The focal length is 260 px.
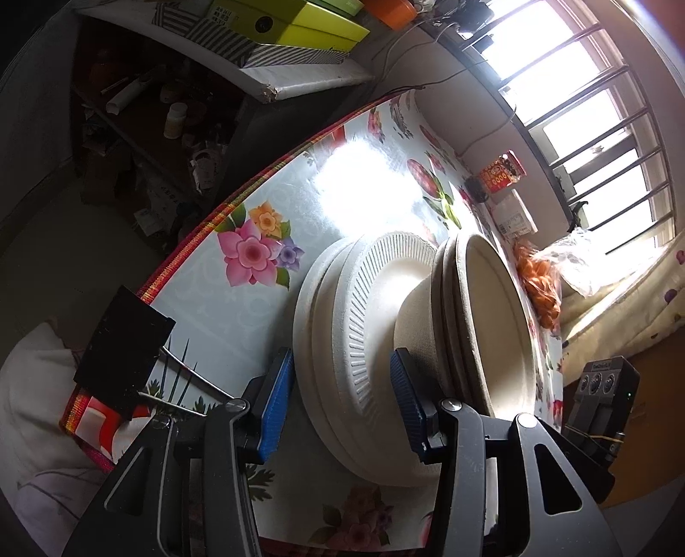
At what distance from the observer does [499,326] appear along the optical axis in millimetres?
171

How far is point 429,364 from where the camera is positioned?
0.099 m

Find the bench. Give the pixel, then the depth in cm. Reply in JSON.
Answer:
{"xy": [363, 188], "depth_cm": 23.0}

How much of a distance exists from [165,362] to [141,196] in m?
0.798

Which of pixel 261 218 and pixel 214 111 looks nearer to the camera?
pixel 261 218

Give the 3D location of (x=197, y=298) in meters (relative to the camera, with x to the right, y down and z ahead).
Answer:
(-0.068, 0.005, 0.112)

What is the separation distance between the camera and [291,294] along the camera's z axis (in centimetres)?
14.6

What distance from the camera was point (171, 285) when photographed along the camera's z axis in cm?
10.5

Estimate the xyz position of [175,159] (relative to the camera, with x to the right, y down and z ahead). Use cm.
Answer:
(-33.4, -26.0, 40.8)

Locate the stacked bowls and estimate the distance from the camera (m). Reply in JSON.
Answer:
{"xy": [492, 316], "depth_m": 0.173}

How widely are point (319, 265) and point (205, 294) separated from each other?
0.205 feet

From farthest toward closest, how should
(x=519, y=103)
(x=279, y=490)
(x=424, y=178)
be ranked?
(x=519, y=103), (x=424, y=178), (x=279, y=490)

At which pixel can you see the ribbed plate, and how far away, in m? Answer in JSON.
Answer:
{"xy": [363, 309], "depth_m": 0.126}

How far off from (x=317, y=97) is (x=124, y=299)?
45.9 cm

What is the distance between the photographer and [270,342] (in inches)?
5.02

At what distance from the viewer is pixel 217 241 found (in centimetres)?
12.6

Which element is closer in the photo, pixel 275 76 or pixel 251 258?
pixel 251 258

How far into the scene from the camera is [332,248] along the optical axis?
0.155 meters

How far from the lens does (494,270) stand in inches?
6.54

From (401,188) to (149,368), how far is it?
28.5cm
